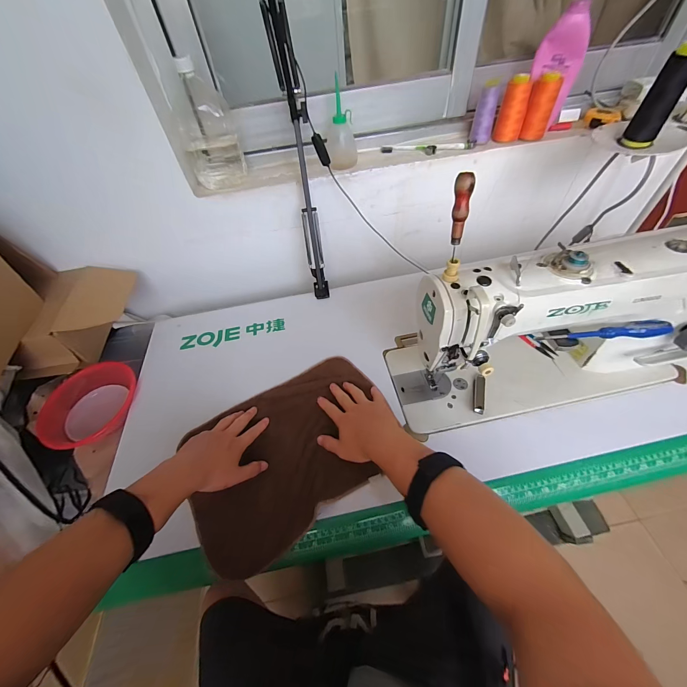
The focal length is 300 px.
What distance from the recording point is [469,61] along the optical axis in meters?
0.589

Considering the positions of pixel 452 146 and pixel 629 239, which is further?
pixel 452 146

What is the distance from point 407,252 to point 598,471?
604mm

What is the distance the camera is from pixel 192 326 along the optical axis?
2.141 ft

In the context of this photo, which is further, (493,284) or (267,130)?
(267,130)

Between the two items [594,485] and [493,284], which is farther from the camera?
[594,485]

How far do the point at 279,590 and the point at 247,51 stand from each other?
4.230ft

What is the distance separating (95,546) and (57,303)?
1.900 ft

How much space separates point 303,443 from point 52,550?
0.961 ft

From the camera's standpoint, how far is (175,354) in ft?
2.024

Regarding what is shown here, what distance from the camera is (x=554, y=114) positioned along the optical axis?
0.641 metres

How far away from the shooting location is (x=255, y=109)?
63.4 centimetres

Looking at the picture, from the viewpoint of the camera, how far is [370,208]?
2.311ft

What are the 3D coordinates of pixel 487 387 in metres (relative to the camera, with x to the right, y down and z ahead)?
(0.246, 0.075, 0.513)

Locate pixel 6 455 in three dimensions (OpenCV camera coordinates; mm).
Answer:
(-552, 183, 493)

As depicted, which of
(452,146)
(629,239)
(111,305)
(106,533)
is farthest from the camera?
(111,305)

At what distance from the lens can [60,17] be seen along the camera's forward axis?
22.51 inches

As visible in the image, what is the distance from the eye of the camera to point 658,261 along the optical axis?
369 millimetres

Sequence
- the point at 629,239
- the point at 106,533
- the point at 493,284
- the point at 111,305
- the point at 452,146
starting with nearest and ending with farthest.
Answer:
the point at 106,533, the point at 493,284, the point at 629,239, the point at 452,146, the point at 111,305

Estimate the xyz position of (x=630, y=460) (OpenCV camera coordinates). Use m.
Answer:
(0.414, 0.169, 0.434)

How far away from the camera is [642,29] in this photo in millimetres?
640

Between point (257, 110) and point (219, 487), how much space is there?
0.725 metres

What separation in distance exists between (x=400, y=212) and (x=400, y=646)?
2.799 feet
